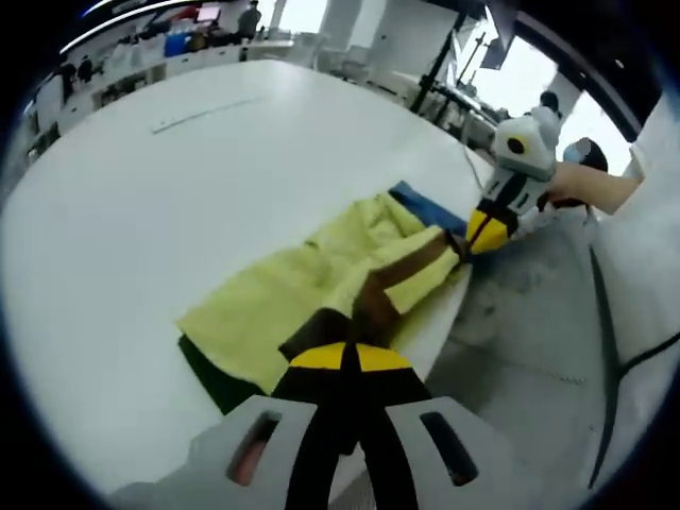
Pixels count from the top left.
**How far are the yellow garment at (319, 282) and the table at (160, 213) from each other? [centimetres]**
It comes to 20.1 centimetres.

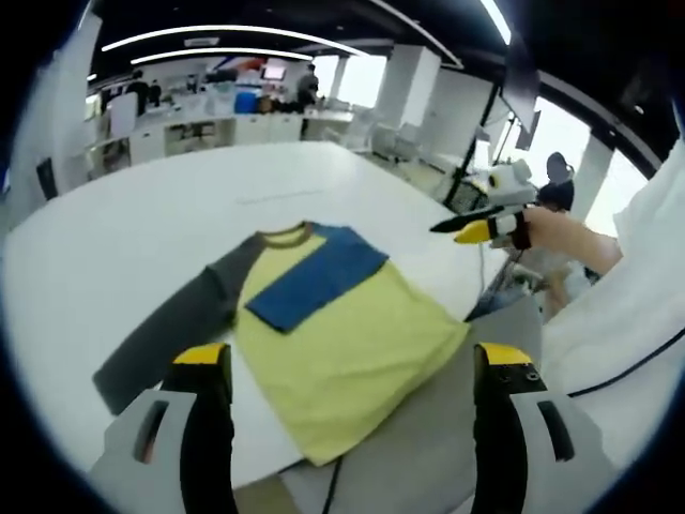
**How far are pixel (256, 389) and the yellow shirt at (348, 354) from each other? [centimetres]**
It comes to 14.4 centimetres.

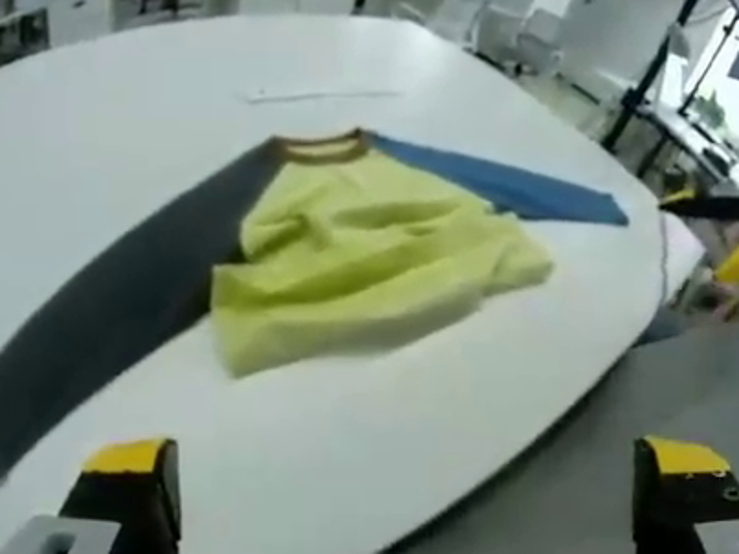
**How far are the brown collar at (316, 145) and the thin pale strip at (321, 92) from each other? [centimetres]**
It comes to 18.5 centimetres.

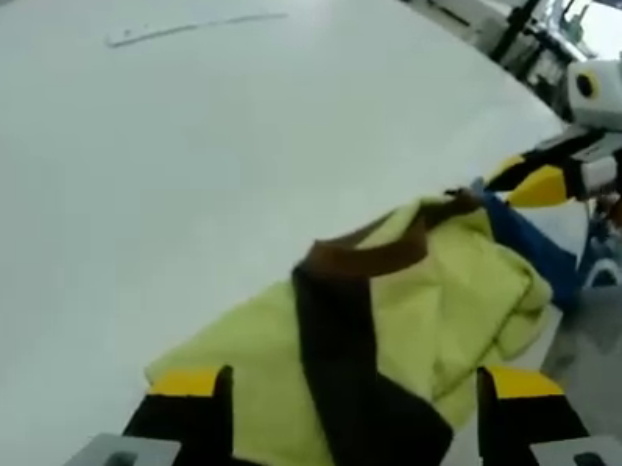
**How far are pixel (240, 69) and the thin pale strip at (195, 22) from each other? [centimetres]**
It comes to 15.9 centimetres.

